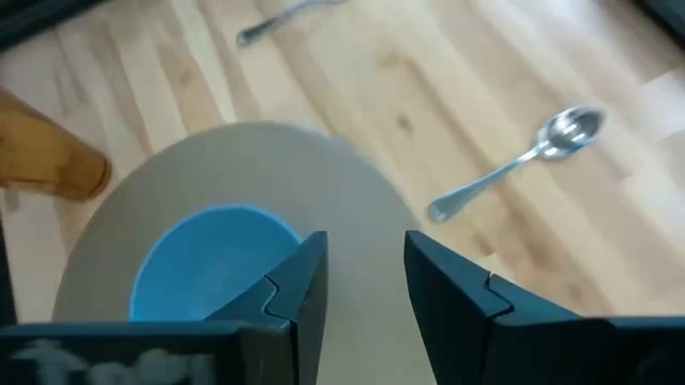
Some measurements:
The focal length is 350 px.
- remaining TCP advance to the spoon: 23.1 centimetres
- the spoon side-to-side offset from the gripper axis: 16.8 centimetres right
